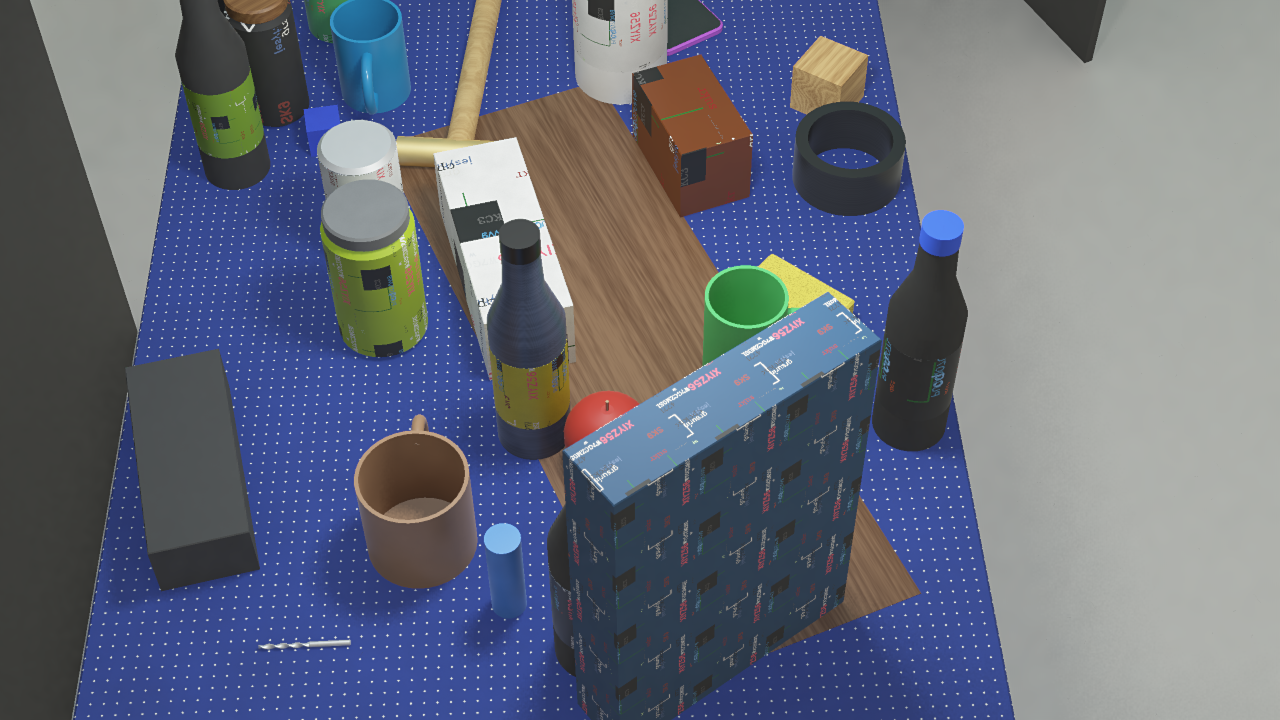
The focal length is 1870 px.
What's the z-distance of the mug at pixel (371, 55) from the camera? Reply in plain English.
From the viewpoint of this photo, the mug at pixel (371, 55) is 1.70 metres away.
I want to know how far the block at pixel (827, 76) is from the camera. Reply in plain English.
In this image, the depth of the block at pixel (827, 76) is roughly 1.71 metres.
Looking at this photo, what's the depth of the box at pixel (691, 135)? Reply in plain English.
Seen from the camera, the box at pixel (691, 135) lies at a depth of 1.62 metres.
